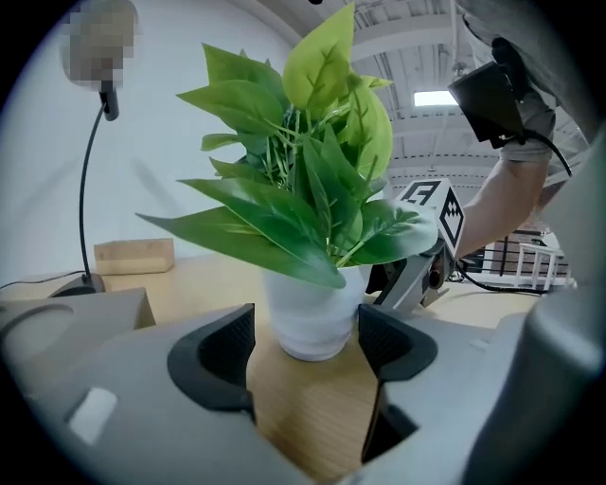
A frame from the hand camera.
For this image, determine the depth of point column 243, row 285. Report lengths in cm. Leave out the unit.
26.3
the depth at point column 225, row 153 in cm? Leave out the unit.
51.4
So which is further, point column 186, row 297 or point column 426, row 174?
point column 426, row 174
What's the z-distance of point column 349, row 361 from the camera in cm? Leave out the unit.
10.4
Give me the range from the camera to point column 422, row 134. Report lengths in cm. Leave out the unit.
211.1
